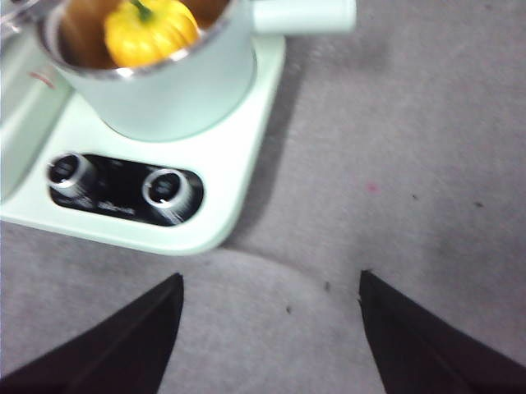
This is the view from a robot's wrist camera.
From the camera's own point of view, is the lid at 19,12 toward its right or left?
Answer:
left
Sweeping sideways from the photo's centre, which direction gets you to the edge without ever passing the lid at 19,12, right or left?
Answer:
right
